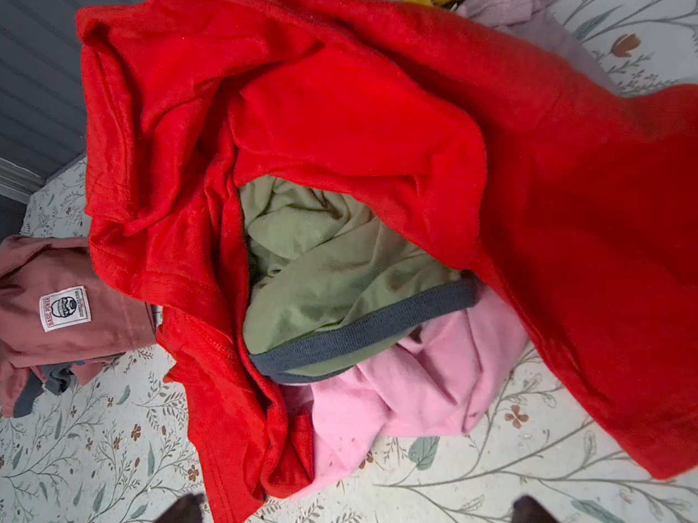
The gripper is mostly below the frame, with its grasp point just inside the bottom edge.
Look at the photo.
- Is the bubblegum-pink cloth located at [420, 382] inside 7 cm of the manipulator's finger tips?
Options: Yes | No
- No
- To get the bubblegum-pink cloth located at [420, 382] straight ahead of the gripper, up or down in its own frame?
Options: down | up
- down
